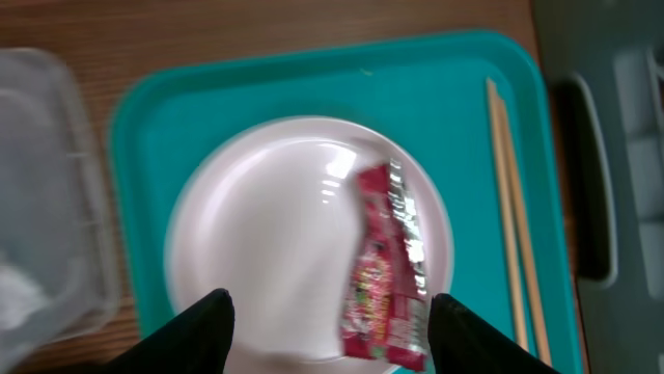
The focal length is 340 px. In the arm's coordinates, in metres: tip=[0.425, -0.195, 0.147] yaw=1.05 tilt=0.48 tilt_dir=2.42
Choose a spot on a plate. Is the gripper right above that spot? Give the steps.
Plate: pixel (266, 230)
Going straight down, the gripper lands at: (310, 237)
Gap right in the picture ~ -0.031 m
Gap up in the picture ~ 0.005 m
Picture right, in the arm's axes = (cos(yaw), sin(yaw)) = (cos(1.05), sin(1.05)) = (0.498, 0.867)
Picture up, in the arm's axes = (-sin(yaw), cos(yaw)) = (-0.867, 0.498)
Move = gap right * picture right + gap up * picture up = -0.031 * (0.498, 0.867) + 0.005 * (-0.867, 0.498) = (-0.020, -0.024) m
New position = tip + move = (0.425, -0.195) + (-0.020, -0.024) = (0.405, -0.219) m
Distance to move = sqrt((-0.020)**2 + (-0.024)**2) = 0.031 m
Lined up (within 0.02 m)? 0.031 >= 0.02, so no
